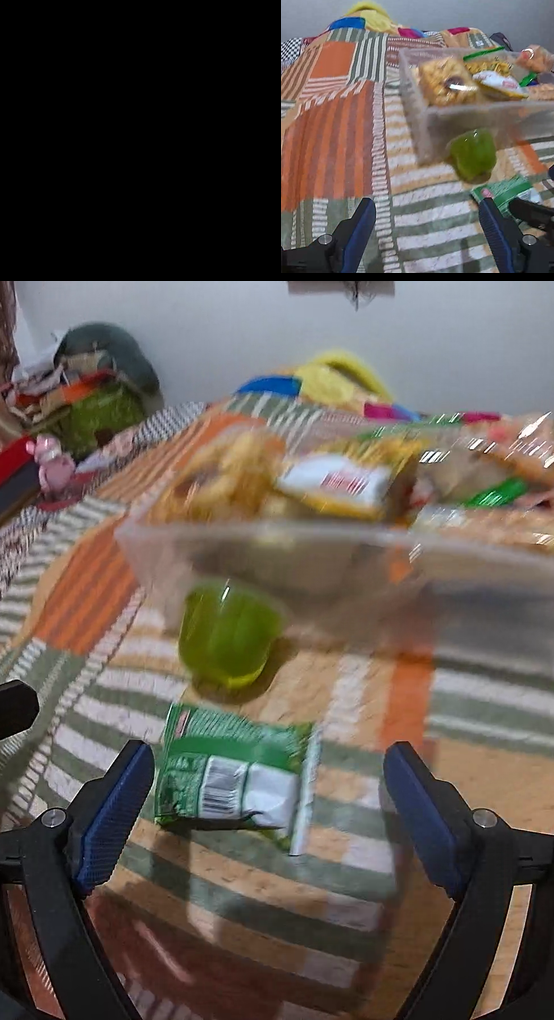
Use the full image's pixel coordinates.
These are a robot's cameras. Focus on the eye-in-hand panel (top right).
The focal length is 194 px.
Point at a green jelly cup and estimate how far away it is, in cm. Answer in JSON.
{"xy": [474, 157], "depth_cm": 19.1}
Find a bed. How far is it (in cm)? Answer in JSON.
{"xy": [327, 136], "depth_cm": 23.8}
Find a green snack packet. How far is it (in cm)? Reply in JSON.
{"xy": [509, 192], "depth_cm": 17.4}
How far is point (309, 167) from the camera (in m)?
0.206
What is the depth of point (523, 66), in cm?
25.9
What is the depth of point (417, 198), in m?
0.197
